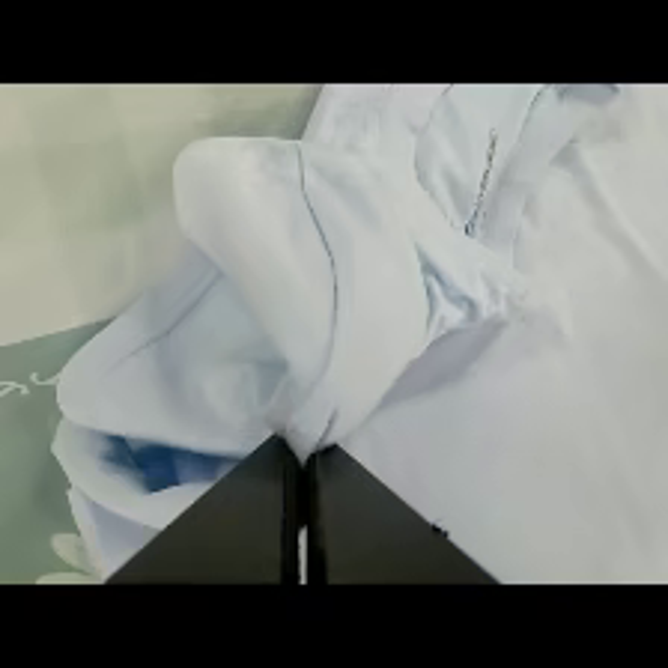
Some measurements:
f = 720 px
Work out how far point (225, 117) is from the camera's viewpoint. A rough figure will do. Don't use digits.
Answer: thirty-three centimetres
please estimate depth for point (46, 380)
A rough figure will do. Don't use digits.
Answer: thirty-one centimetres
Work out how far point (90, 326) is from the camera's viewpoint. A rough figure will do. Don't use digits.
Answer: thirty-two centimetres
